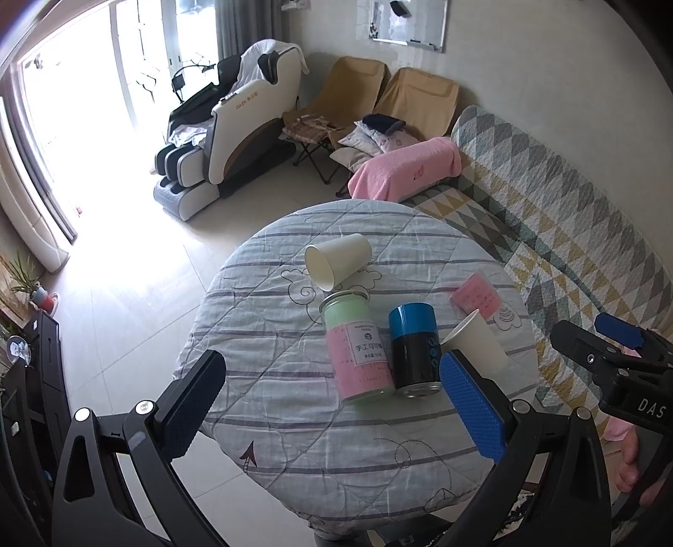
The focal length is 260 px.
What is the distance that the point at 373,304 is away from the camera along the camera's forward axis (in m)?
0.39

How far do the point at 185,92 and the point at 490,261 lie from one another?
225.3cm

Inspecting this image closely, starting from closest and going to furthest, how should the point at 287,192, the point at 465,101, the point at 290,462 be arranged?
1. the point at 290,462
2. the point at 465,101
3. the point at 287,192

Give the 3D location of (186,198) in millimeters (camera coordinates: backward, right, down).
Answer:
(-1451, -939, -510)

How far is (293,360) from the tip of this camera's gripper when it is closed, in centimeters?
22.2

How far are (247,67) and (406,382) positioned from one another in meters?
2.24

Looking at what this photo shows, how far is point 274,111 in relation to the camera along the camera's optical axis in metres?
1.56

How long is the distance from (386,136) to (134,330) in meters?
1.74

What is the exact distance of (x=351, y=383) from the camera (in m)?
0.26

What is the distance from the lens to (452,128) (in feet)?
3.81

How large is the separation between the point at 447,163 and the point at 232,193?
1448 millimetres

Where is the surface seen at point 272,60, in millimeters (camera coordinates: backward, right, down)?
(-1273, -393, -1470)

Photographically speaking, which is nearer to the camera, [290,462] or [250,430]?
[290,462]

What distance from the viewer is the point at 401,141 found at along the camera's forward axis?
1.26m

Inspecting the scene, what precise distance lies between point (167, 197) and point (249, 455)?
1.78 metres

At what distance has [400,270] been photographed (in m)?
0.43

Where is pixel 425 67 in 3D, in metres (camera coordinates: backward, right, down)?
(-1.124, 0.581, -1.287)

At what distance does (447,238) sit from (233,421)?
0.49 m

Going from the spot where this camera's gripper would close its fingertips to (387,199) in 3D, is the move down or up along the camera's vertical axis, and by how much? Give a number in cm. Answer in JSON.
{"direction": "up", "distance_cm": 33.8}

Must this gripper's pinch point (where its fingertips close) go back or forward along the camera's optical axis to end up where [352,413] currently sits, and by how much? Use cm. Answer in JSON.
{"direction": "forward", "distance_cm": 16.1}

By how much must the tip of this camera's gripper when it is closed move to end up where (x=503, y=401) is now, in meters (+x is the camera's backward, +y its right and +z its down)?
(0.064, 0.059, 0.008)

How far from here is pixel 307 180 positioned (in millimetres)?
1851

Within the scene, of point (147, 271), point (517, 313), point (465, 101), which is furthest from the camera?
point (147, 271)

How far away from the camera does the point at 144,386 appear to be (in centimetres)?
92.7

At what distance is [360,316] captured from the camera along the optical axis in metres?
0.31

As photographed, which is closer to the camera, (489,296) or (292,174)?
(489,296)

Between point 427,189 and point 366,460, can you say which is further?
point 427,189
